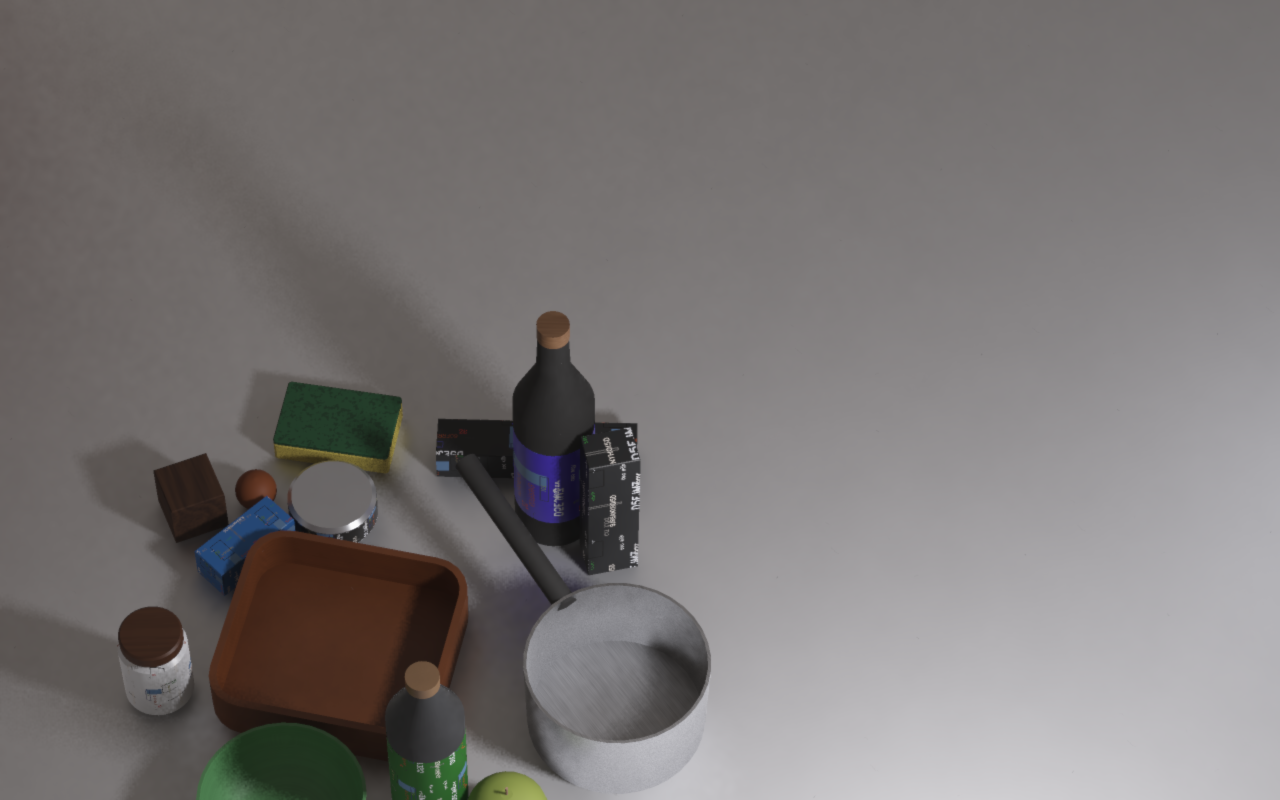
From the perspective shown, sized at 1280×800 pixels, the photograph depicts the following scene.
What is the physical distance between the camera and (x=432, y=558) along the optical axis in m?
3.30

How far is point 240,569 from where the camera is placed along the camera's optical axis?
3319 millimetres

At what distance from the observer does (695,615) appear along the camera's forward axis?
3324 mm

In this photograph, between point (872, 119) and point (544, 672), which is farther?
point (872, 119)

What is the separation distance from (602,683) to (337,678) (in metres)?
0.25

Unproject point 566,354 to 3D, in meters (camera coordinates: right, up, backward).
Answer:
(-0.066, 0.041, -3.168)

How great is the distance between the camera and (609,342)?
351.0cm

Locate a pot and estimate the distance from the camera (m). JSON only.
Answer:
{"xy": [605, 669], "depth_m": 3.282}

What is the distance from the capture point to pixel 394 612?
3317 mm

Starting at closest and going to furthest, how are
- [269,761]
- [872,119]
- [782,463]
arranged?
1. [269,761]
2. [782,463]
3. [872,119]

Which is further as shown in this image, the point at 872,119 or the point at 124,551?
the point at 872,119

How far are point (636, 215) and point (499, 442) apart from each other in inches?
13.41

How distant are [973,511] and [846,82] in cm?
55.4

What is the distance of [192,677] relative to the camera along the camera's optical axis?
3.25 m

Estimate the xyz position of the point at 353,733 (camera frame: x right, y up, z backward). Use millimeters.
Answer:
(-260, -302, -3197)

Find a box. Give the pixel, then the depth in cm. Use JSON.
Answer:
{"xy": [237, 543], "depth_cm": 332.0}

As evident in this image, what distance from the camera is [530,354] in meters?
3.50

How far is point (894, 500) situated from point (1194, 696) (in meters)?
0.35

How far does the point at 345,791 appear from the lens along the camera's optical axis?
3.18 metres
